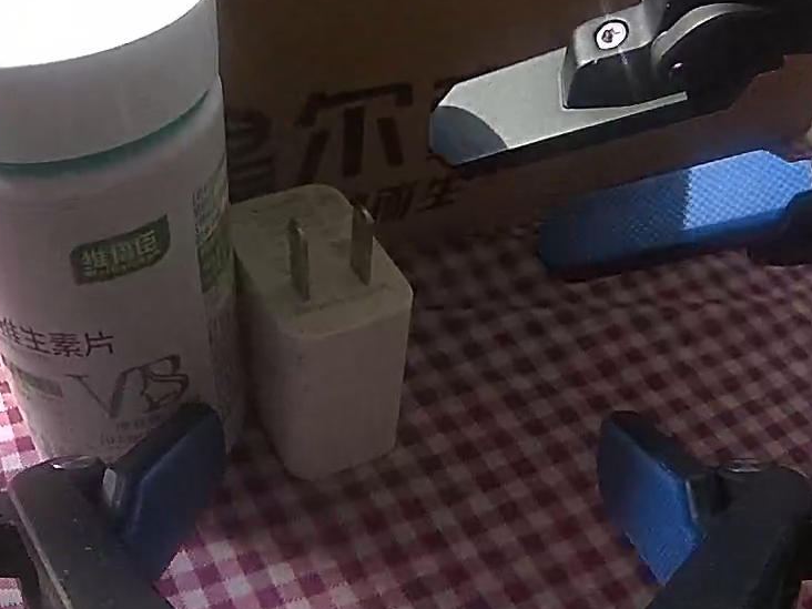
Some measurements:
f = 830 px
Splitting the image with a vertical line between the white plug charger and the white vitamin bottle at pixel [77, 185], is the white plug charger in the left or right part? Right.
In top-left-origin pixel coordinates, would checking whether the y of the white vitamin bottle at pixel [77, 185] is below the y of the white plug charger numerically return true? Yes.
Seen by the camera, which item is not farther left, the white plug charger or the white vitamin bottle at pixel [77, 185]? The white plug charger.
